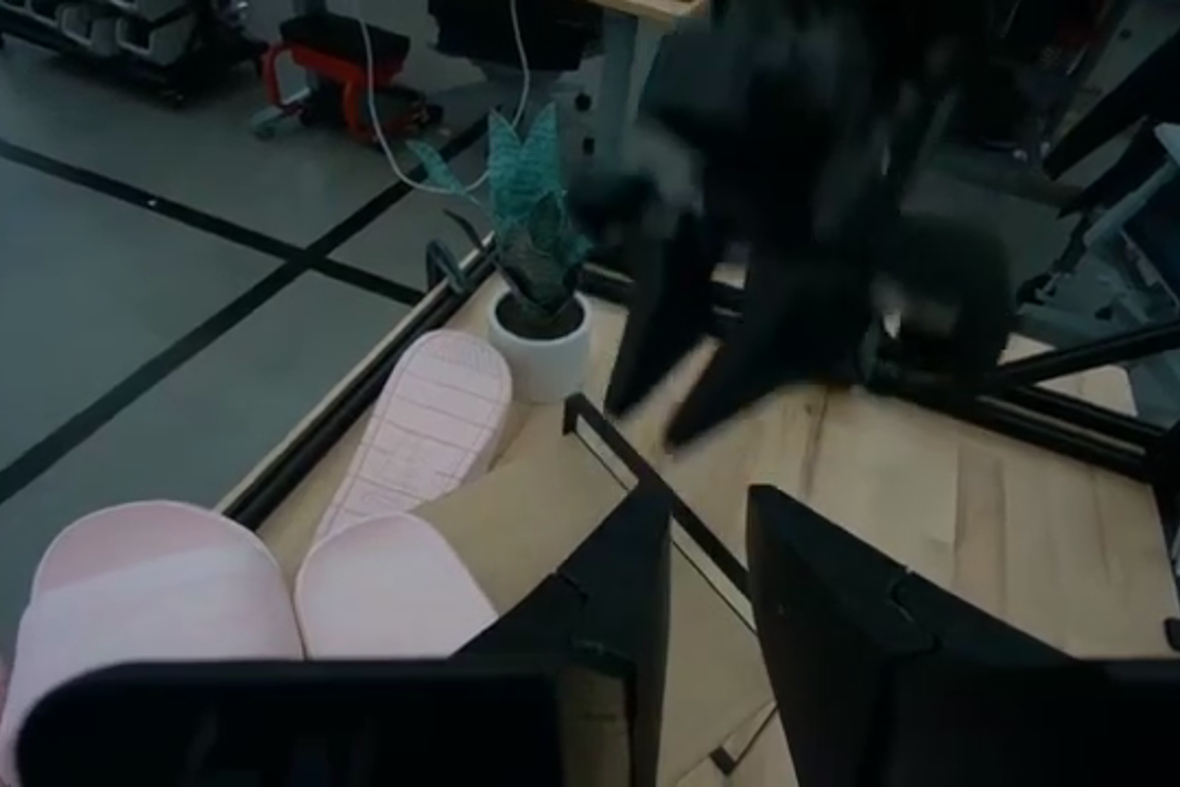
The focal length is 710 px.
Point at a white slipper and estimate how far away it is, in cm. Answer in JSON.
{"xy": [387, 597], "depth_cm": 32.1}
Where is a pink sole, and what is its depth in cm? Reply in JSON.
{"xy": [427, 447], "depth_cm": 54.0}
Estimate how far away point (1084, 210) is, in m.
2.11
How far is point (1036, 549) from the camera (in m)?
0.63
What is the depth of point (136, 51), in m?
2.64
